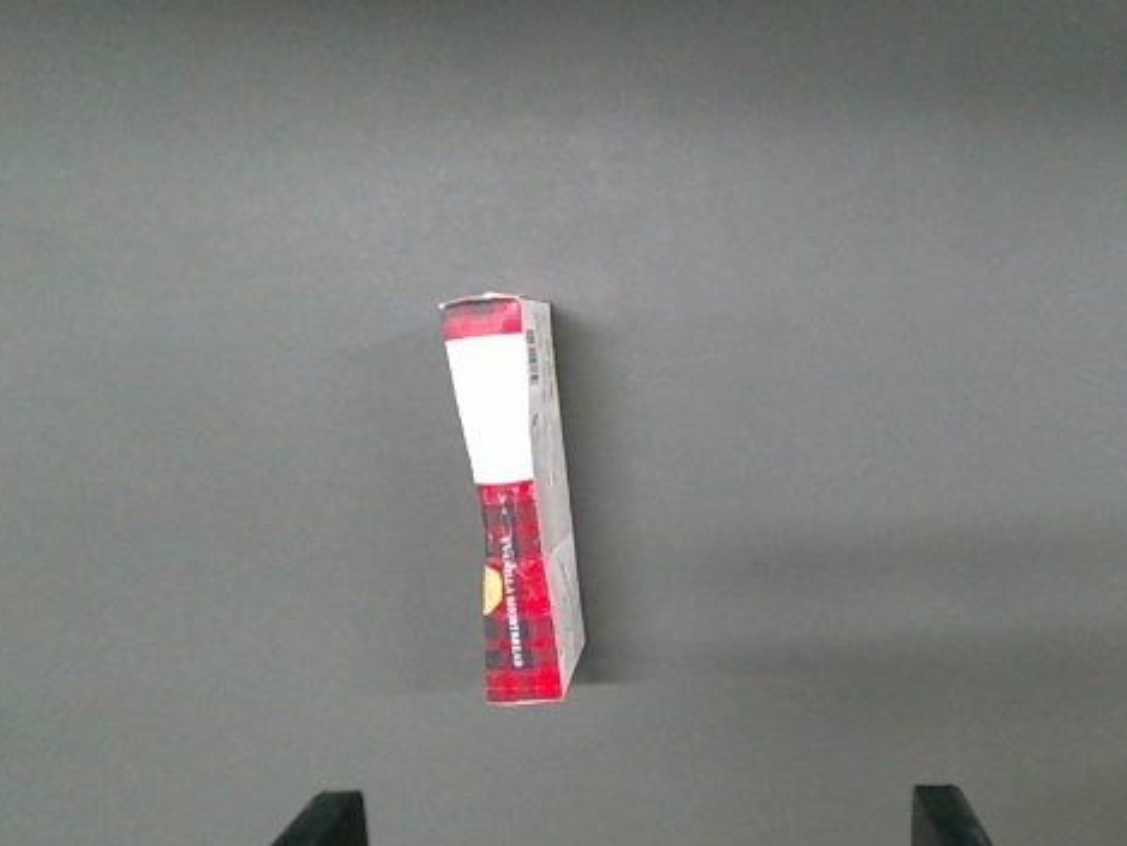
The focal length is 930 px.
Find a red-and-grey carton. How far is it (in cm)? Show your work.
Position in the image: (515, 498)
Endpoints: (492, 293), (538, 702)
Apparent size = √((538 - 492)² + (702 - 293)²) = 412 px
Actual size ≈ 21.5 cm
Depth = focal length × actual size / apparent size = 930 × 21.5 / 412 = 48.5 cm
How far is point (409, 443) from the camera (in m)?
0.53
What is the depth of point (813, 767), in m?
0.57
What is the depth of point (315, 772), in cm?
58.6
